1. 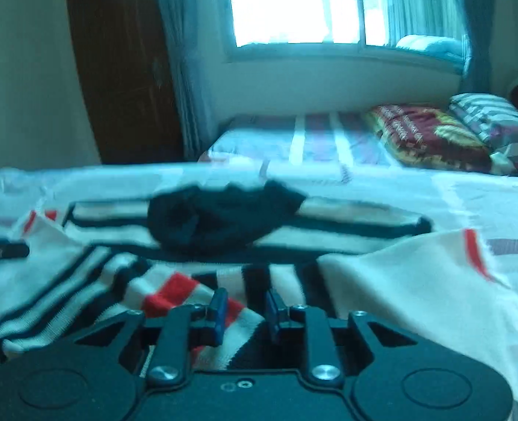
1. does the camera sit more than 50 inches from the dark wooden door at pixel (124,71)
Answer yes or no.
Yes.
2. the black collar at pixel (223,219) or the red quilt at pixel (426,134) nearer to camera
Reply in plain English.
Looks like the black collar.
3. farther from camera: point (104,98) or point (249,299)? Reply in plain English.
Point (104,98), by depth.
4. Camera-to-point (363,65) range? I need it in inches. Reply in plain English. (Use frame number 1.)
That's 56 inches.
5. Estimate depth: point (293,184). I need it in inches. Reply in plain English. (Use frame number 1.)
The camera is 12 inches from point (293,184).
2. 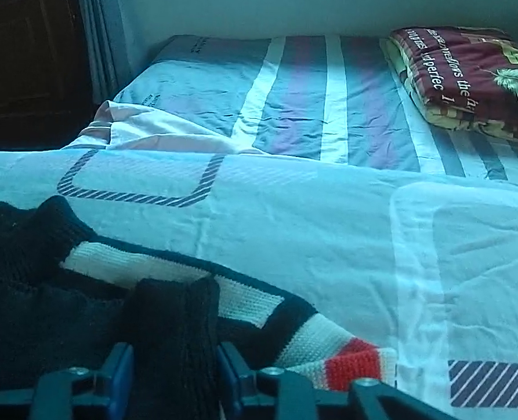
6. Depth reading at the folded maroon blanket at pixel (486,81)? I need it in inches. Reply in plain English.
About 36 inches from the camera.
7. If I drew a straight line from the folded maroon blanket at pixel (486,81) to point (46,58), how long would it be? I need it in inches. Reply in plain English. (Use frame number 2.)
approx 68 inches
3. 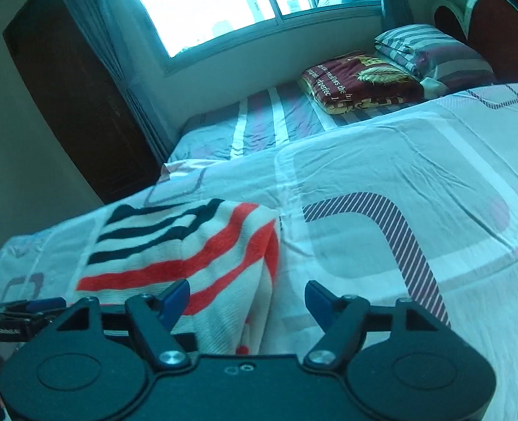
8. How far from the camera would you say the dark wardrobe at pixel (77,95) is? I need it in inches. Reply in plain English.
I'd estimate 58 inches.
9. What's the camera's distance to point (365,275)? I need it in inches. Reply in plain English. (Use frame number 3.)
It's about 7 inches away.
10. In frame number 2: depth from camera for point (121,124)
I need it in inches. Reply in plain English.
It's roughly 36 inches from the lens.
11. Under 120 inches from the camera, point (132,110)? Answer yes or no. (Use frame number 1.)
Yes.
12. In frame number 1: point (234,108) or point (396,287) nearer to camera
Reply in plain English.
Closer: point (396,287)
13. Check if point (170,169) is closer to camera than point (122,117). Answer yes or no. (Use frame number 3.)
Yes.
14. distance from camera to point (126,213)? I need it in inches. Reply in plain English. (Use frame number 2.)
Point (126,213) sits about 10 inches away.
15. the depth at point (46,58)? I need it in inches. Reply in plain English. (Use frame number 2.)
Roughly 67 inches.
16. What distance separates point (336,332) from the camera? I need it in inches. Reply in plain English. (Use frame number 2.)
That's 7 inches.
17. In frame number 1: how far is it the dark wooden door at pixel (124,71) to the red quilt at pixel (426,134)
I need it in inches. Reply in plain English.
It's about 75 inches.
